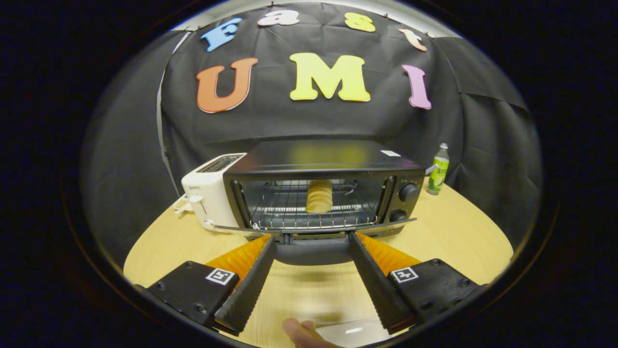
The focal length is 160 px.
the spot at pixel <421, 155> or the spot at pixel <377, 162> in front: the spot at pixel <377, 162>
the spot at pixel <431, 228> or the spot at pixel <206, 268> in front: the spot at pixel <206, 268>
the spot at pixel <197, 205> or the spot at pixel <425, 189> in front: the spot at pixel <197, 205>
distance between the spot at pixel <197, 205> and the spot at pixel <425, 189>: 0.692 metres
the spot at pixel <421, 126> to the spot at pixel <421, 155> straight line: 0.171 metres
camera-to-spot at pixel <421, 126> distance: 0.608 metres
